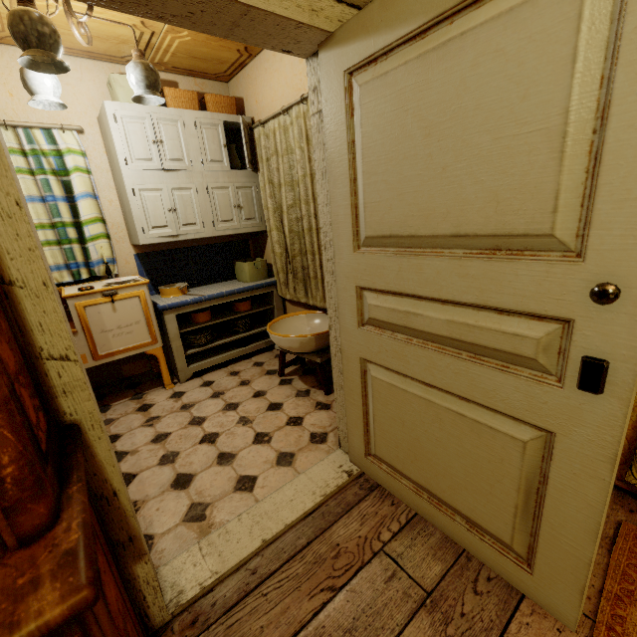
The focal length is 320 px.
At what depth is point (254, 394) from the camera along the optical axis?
112 inches

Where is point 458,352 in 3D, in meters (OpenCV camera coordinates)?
(0.52, 0.13, 1.18)

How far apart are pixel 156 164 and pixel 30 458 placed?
2.91 m

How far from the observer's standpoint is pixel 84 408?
94 centimetres

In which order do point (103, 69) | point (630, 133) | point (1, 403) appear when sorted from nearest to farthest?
point (1, 403) < point (630, 133) < point (103, 69)

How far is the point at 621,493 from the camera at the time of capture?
5.26 feet

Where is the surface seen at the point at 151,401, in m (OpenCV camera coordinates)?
(-1.51, 0.75, 2.88)

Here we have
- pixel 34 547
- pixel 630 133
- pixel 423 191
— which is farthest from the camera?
pixel 423 191

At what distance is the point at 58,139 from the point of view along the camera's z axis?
2660 mm

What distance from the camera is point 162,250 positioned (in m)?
3.39

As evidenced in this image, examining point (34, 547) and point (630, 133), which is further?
point (630, 133)

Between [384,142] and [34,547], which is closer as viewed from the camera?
[34,547]

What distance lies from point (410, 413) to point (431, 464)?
0.24m

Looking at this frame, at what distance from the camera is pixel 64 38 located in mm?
2447

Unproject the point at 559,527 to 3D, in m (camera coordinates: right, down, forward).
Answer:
(0.78, 0.68, 1.04)

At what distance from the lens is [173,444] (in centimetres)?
228

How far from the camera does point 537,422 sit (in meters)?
1.00

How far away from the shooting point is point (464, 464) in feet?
4.16

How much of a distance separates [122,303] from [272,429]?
167 centimetres

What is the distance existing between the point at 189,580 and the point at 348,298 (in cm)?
142

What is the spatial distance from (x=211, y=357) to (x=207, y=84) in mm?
2894

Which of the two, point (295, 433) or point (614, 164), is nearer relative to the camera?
point (614, 164)

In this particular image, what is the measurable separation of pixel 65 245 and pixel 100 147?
0.95m
